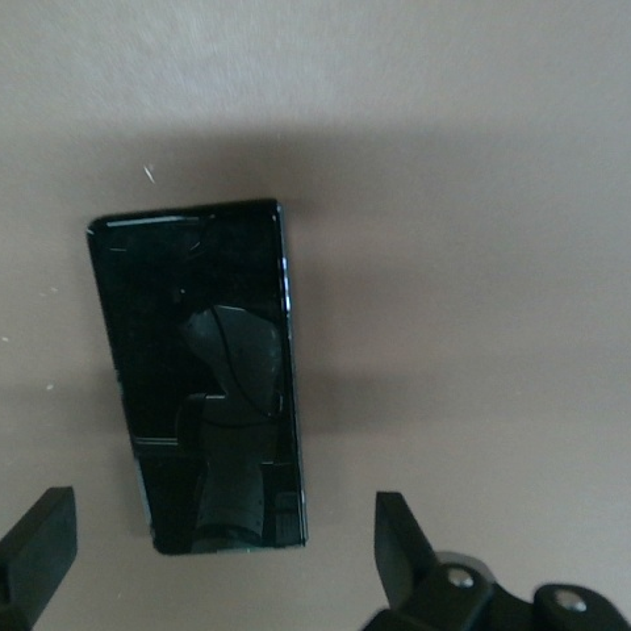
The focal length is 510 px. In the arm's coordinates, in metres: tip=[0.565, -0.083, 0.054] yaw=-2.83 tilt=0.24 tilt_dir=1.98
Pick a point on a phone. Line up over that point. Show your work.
Phone: pixel (197, 375)
Going straight down, the gripper lands at: (232, 428)
Offset right in the image ≈ -0.012 m
Offset up in the image ≈ 0.024 m
Image right, in the arm's axes = (cos(yaw), sin(yaw)) = (cos(-2.83), sin(-2.83)) = (-0.952, -0.307)
Image up, in the arm's axes = (-sin(yaw), cos(yaw)) = (0.307, -0.952)
Move = offset right × image right + offset up × image up = -0.012 × (-0.952, -0.307) + 0.024 × (0.307, -0.952) = (0.019, -0.019) m
Target = tip + move = (0.565, -0.083) + (0.019, -0.019) = (0.584, -0.102) m
Length of the move = √(0.019² + (-0.019)²) = 0.027 m
Lined up before moving (within 0.02 m)? 0.027 ≥ 0.02, so no
